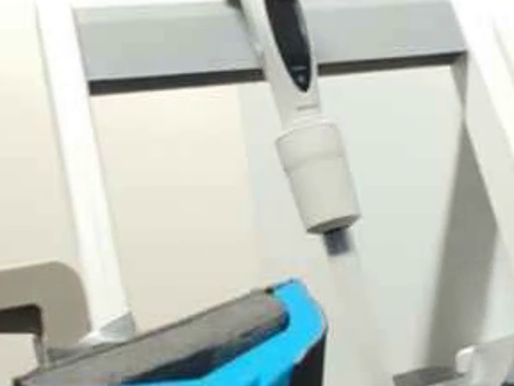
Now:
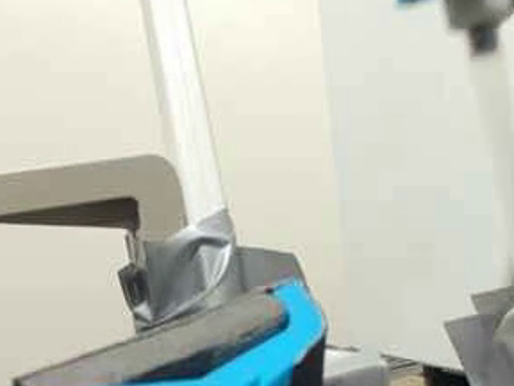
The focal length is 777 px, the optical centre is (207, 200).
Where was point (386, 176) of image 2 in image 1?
[305, 257]
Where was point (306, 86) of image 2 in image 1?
[237, 161]
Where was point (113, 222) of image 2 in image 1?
[16, 329]
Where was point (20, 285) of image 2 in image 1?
out of view
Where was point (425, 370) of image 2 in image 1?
out of view
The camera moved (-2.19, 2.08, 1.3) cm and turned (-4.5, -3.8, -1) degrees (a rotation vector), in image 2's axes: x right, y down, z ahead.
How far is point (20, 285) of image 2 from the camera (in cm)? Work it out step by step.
Match in image 1: out of view, so can't triangulate
Depth by eye ~ 114.0 cm
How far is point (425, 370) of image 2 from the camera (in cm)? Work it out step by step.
Match in image 1: out of view, so can't triangulate
Depth by eye ~ 71.1 cm
